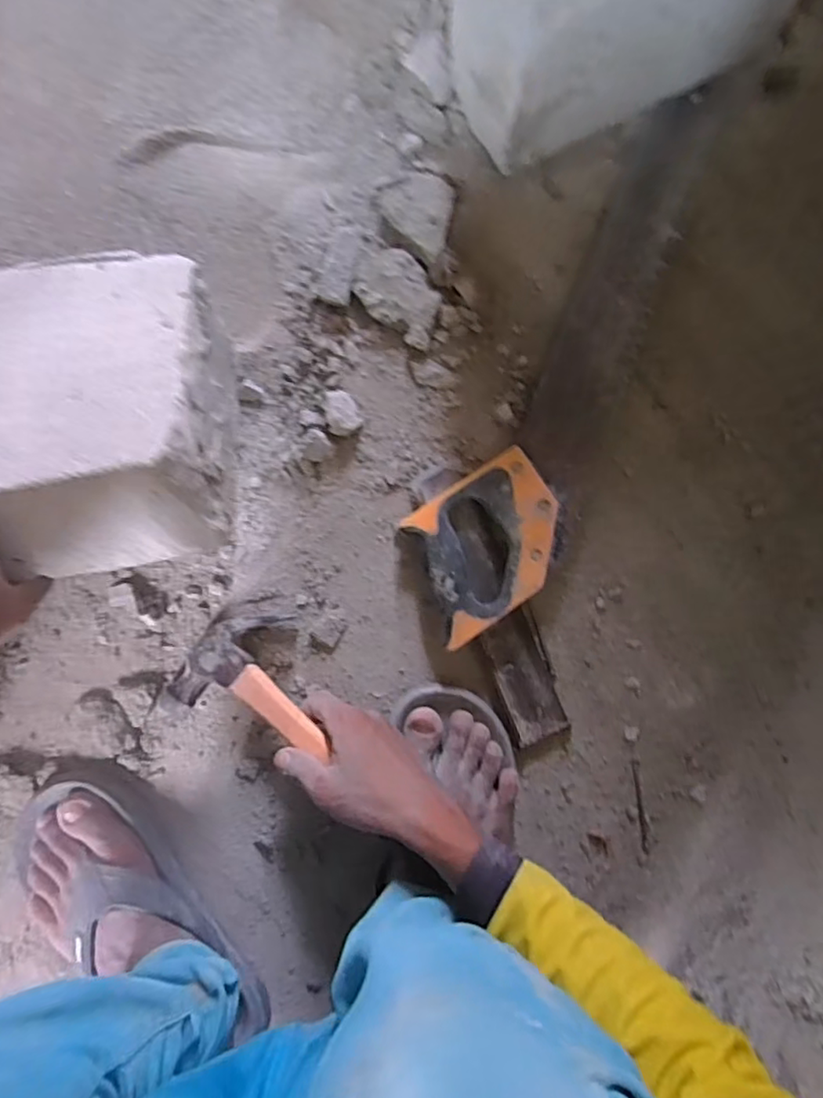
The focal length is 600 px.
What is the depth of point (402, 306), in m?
0.502
